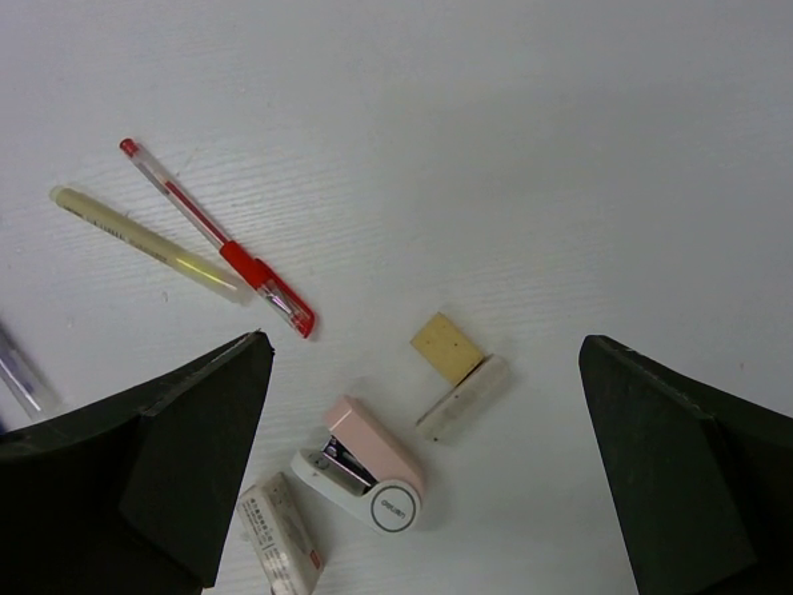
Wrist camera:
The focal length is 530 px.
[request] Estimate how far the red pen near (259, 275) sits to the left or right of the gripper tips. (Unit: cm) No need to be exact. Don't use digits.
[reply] eight centimetres left
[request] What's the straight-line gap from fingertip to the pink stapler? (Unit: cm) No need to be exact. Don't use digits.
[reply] twelve centimetres
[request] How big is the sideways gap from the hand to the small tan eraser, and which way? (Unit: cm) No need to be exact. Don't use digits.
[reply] one centimetre right
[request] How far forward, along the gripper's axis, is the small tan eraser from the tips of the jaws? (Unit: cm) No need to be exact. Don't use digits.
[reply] six centimetres
